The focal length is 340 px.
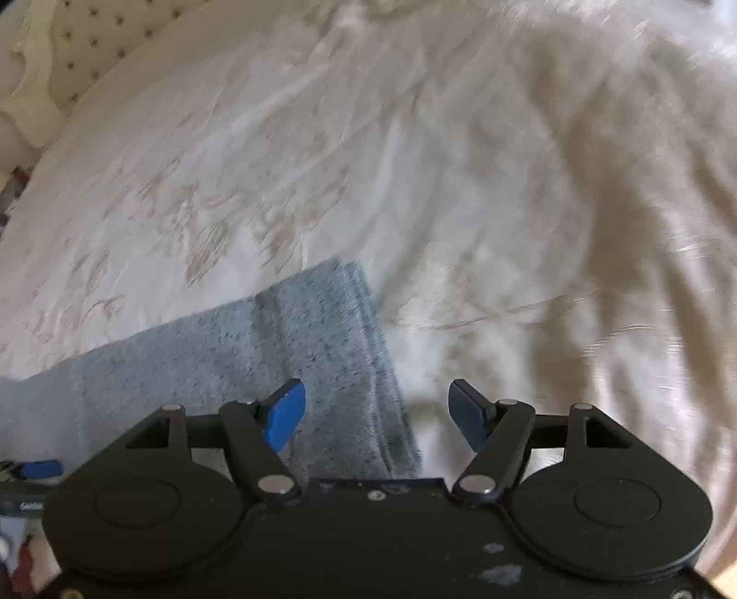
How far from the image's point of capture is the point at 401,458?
15.0cm

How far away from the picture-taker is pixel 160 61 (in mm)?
705

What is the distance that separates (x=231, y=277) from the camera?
22.0cm

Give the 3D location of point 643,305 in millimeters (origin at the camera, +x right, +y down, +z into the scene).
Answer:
(133, -4, 132)

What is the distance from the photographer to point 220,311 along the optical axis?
0.211 m

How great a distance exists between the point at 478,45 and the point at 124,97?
1.071 m

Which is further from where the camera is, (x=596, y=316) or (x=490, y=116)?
(x=490, y=116)

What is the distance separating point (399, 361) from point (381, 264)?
0.056 m

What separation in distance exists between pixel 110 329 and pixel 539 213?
0.349m

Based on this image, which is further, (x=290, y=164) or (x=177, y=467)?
(x=290, y=164)

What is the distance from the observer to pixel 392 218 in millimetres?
198

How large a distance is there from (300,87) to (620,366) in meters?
0.374

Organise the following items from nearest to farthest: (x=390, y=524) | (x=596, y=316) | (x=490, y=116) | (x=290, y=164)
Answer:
(x=390, y=524) → (x=596, y=316) → (x=490, y=116) → (x=290, y=164)

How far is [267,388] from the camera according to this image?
18.1cm

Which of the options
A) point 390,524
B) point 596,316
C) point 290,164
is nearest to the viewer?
point 390,524

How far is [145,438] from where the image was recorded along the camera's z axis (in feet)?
0.236

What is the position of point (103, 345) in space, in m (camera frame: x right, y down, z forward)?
(-0.249, 0.028, 0.240)

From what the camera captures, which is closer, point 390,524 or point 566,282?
point 390,524

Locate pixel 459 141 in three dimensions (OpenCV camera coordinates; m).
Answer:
(0.053, -0.110, 0.194)

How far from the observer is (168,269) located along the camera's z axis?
24.7 centimetres

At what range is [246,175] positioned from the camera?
10.29 inches

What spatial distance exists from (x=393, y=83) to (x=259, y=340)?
0.719 ft

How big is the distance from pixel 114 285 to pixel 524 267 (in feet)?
1.160
